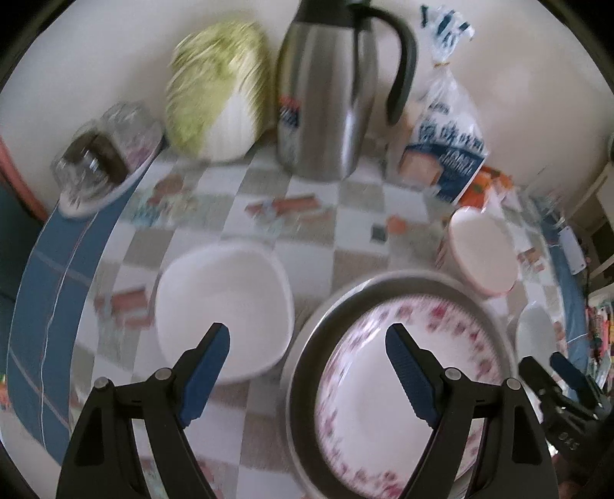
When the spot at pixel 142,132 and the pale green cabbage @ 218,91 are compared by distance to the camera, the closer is the pale green cabbage @ 218,91.
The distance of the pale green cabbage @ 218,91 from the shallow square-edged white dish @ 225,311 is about 241 mm.
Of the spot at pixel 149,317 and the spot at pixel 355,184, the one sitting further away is the spot at pixel 355,184.
